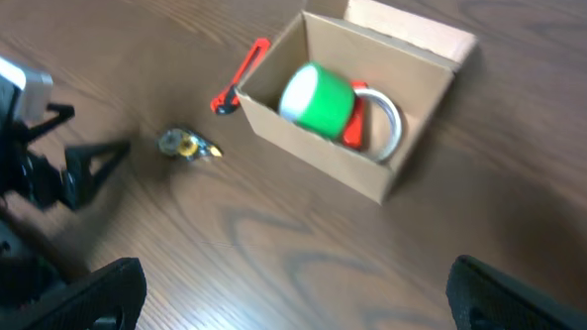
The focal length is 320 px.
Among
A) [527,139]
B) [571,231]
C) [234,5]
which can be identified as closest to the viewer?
[571,231]

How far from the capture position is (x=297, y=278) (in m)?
0.358

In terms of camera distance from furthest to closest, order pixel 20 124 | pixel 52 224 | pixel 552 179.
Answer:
pixel 52 224, pixel 552 179, pixel 20 124

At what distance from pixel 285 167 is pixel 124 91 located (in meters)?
0.299

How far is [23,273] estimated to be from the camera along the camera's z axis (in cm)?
35.0

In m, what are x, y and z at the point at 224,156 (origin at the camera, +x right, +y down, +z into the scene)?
(-0.094, -0.012, 0.435)

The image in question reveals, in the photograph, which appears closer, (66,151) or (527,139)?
(66,151)

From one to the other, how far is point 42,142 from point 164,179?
22.4cm

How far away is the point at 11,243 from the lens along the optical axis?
0.379 meters

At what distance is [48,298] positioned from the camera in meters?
0.067

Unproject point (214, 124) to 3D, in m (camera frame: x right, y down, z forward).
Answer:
(-0.113, -0.058, 0.459)

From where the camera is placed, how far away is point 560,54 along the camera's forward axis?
0.438 metres

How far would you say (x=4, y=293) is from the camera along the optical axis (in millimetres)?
318

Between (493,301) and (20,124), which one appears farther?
(20,124)

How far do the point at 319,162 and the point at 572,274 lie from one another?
0.943ft

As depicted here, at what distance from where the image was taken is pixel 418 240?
359 millimetres

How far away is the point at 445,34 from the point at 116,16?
1.855 feet

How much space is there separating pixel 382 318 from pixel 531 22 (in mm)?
470

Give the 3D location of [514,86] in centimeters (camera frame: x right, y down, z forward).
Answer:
(29.6, -10.5, 42.5)

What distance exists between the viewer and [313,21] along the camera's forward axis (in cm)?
39.6

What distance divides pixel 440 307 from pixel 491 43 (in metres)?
0.374

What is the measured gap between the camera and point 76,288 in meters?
0.071

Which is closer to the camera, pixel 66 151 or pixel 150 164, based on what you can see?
pixel 66 151
